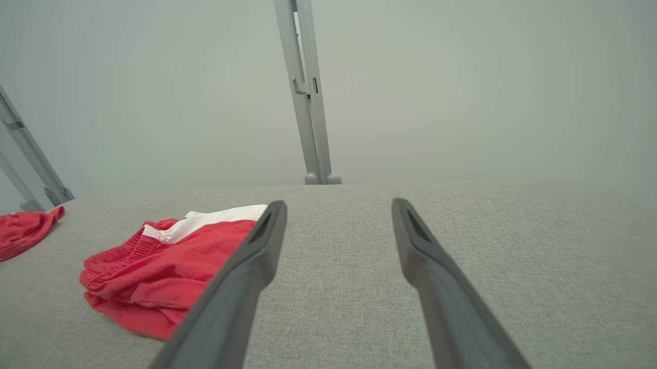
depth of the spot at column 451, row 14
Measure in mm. 523
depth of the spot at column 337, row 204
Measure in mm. 389
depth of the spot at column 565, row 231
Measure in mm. 291
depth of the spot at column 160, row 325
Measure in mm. 227
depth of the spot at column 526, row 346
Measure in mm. 193
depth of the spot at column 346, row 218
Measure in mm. 355
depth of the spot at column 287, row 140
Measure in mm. 737
